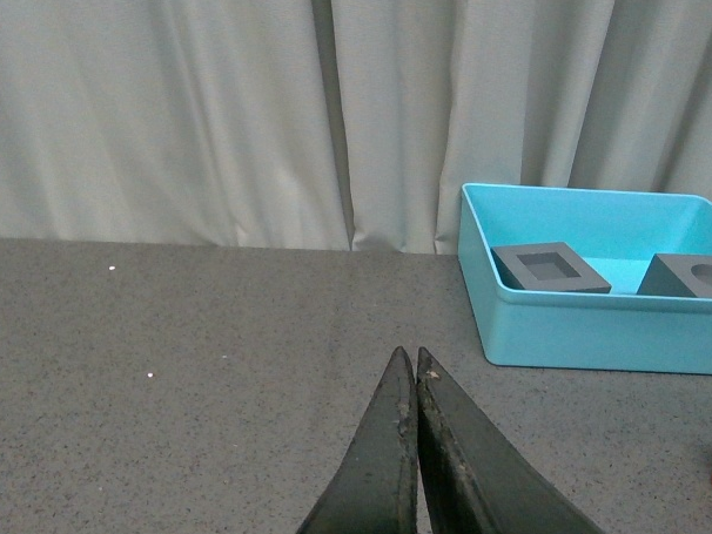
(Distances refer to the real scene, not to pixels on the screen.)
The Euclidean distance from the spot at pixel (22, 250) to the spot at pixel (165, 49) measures thirty-five centimetres.
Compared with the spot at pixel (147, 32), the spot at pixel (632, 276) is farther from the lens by ten centimetres.
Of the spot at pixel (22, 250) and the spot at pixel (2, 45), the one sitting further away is the spot at pixel (22, 250).
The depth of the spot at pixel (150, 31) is fifty-three centimetres.
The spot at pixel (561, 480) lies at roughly thirty-seven centimetres from the camera.
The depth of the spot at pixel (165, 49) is fifty-four centimetres.
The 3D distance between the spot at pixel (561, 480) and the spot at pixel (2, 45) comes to seventy-three centimetres.
